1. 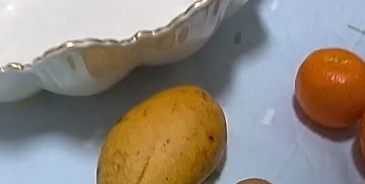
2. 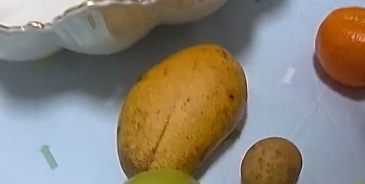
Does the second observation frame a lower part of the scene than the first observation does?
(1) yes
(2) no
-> (1) yes
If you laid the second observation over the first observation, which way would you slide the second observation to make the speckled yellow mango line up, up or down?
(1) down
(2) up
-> (1) down
